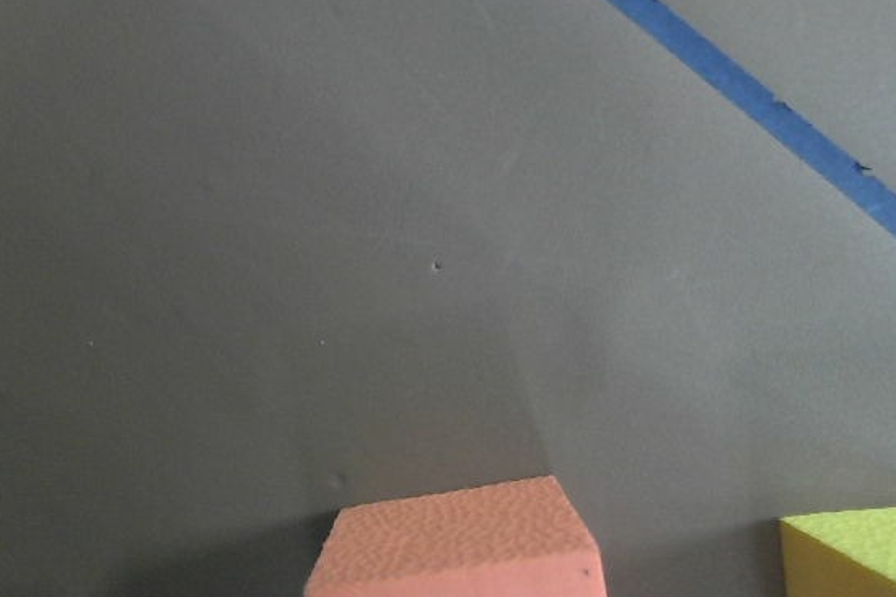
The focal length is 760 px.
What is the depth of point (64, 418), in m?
0.196
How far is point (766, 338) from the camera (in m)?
0.201
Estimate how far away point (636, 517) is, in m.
0.198
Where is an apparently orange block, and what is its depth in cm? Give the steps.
Position in the image: (481, 573)
Edges: (315, 567), (601, 567)
Size in pixels = 601 − 315 = 286 px
True size ≈ 5.5 cm
Depth = focal length × true size ÷ size in pixels = 760 × 5.5 ÷ 286 = 14.6 cm
